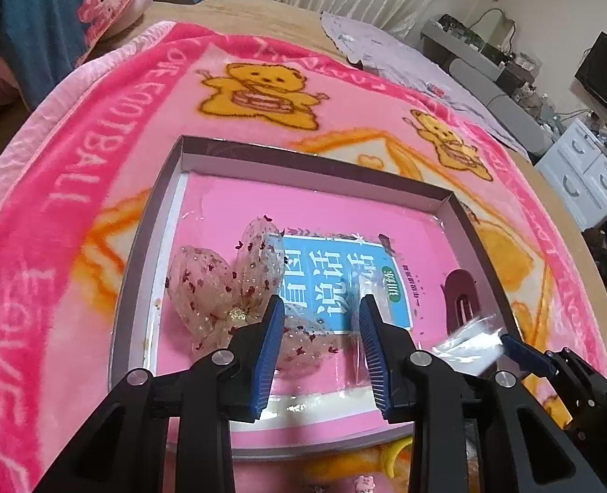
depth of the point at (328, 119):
38 centimetres.
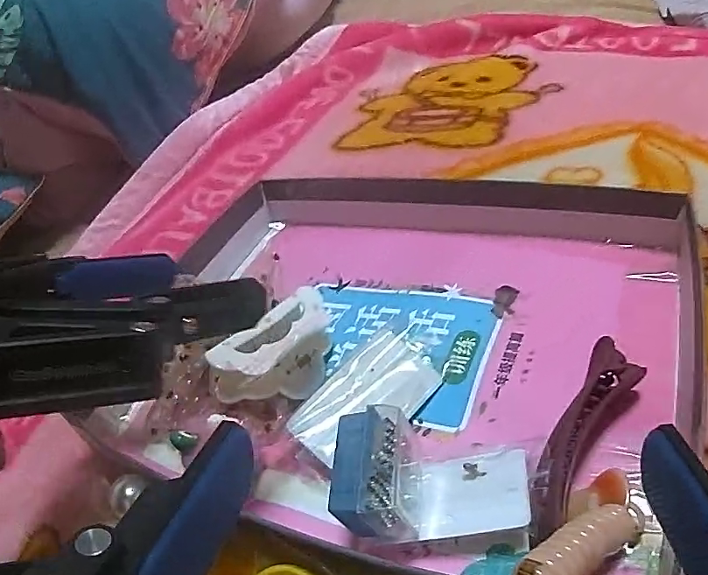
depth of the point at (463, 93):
51 centimetres.
